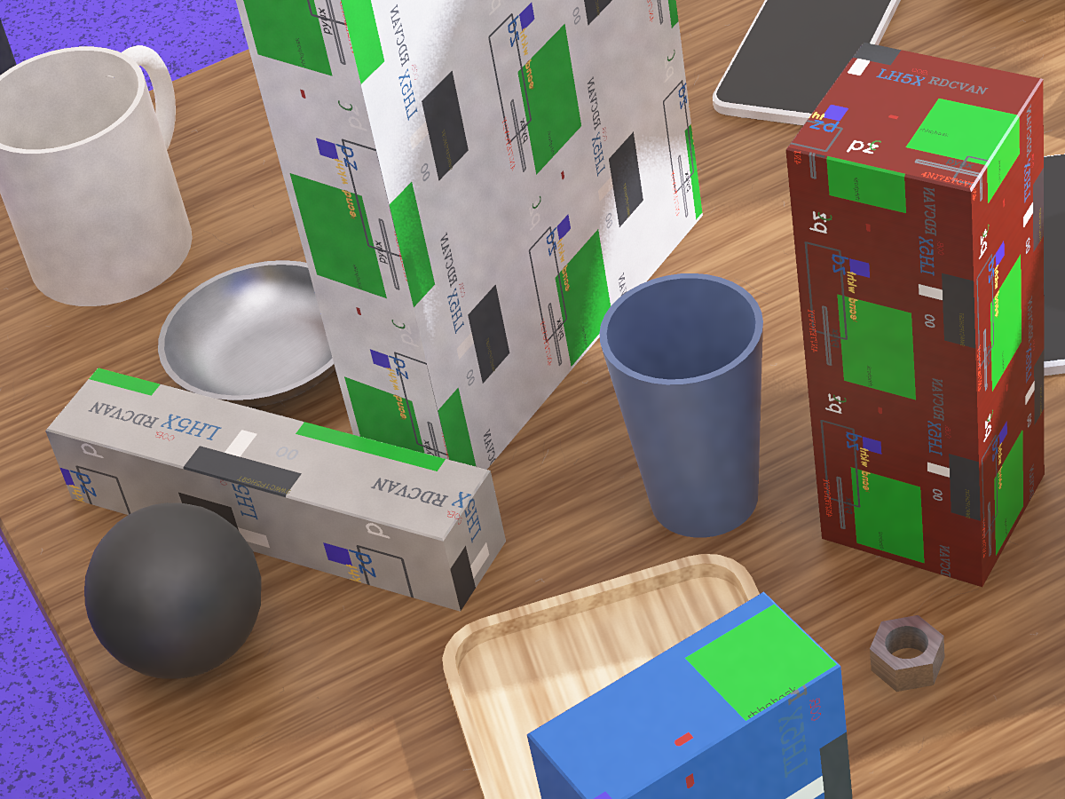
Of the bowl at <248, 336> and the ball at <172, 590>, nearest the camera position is the ball.
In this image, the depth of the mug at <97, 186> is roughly 1180 millimetres.
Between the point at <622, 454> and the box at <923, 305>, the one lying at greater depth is the point at <622, 454>.
